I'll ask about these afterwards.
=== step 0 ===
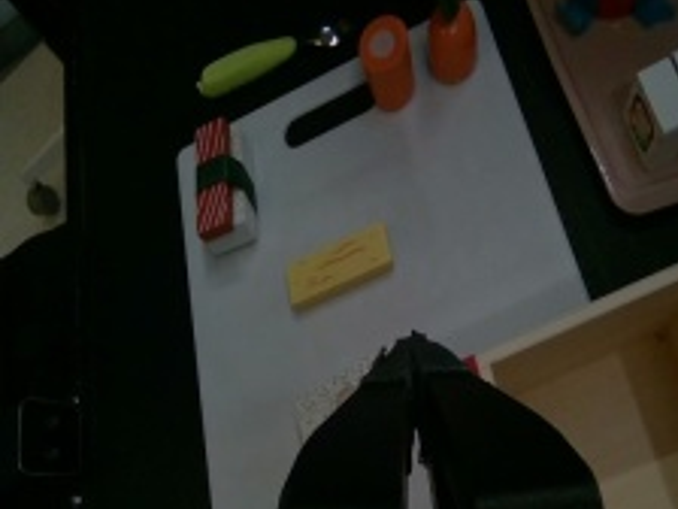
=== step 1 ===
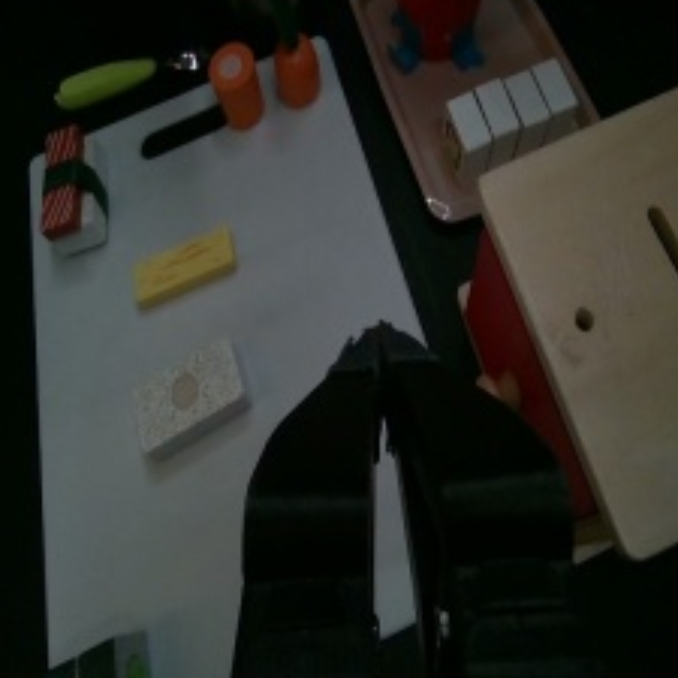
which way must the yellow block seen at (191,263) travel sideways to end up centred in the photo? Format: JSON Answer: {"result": "right"}
